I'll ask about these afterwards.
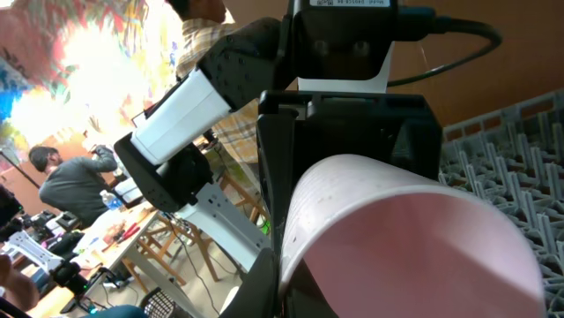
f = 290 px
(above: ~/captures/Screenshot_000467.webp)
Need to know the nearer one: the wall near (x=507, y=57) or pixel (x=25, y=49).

wall near (x=507, y=57)

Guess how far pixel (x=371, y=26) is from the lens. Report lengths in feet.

0.5

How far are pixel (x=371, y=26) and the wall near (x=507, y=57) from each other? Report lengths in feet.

2.4

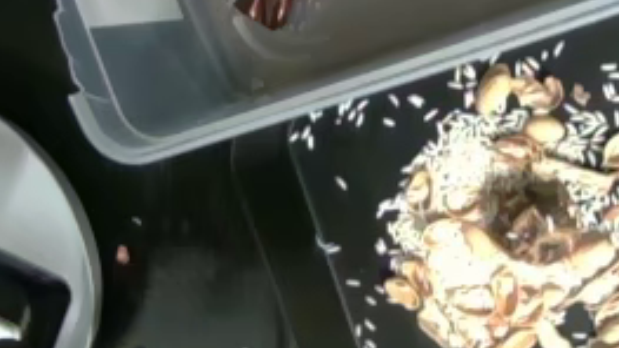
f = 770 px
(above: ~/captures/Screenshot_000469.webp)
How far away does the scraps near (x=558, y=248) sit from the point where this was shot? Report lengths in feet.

1.0

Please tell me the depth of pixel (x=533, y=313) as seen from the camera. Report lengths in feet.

1.1

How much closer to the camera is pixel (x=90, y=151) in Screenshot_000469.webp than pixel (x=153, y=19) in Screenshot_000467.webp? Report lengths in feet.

7.9

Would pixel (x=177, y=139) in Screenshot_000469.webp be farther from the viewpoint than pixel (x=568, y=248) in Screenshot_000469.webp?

nope

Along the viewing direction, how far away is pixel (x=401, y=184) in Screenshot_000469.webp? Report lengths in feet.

1.1

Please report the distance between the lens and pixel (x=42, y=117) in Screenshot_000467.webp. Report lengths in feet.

10.9

